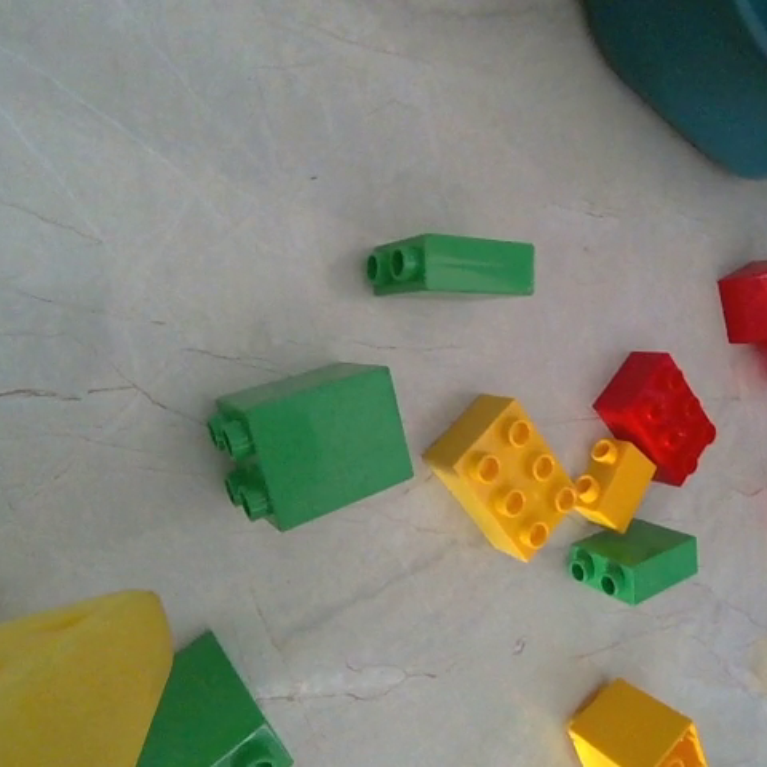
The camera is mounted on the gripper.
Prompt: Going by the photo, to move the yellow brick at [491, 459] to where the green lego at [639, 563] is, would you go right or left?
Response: right

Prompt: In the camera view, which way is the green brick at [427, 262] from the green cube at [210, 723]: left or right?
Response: right

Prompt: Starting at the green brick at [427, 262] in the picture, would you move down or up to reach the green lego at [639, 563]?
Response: down

